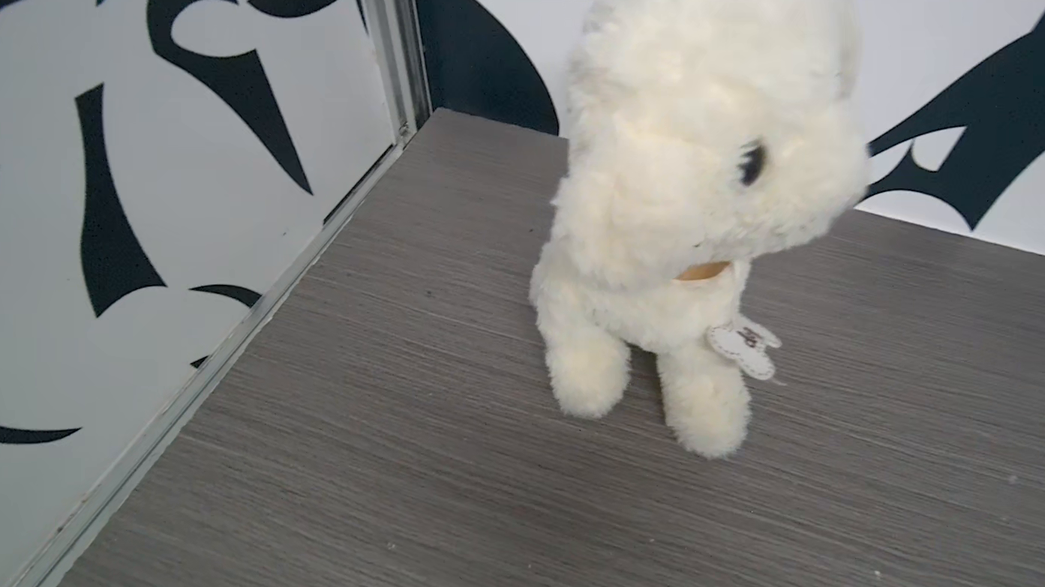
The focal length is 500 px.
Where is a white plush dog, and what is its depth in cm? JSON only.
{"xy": [718, 144], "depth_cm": 15.7}
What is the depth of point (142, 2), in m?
0.278
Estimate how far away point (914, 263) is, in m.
0.408
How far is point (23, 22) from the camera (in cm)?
23.4
